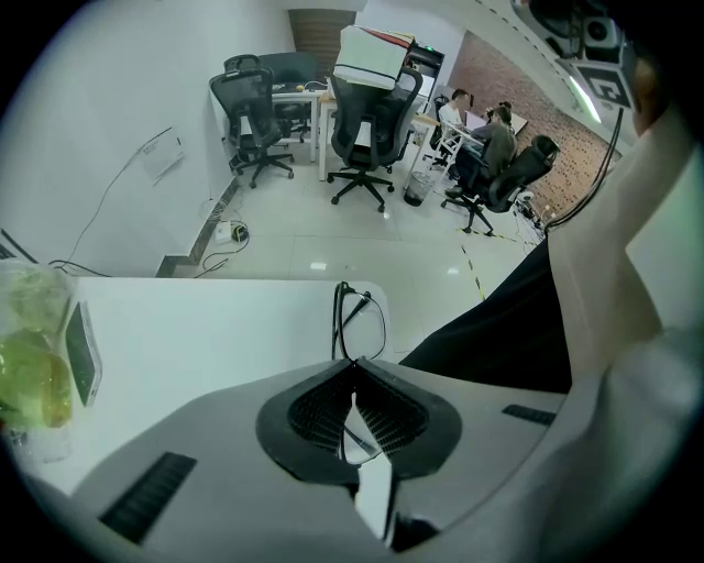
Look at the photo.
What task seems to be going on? Someone seems to be using or setting up a gripper at a white table in an office.
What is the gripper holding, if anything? The gripper doesn't clearly appear to be holding anything, though a thin black cable lies on the table just beyond its tips.
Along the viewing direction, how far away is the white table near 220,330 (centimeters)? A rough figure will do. 11
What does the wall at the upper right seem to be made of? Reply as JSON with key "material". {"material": "brick"}
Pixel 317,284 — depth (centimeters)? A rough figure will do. 15
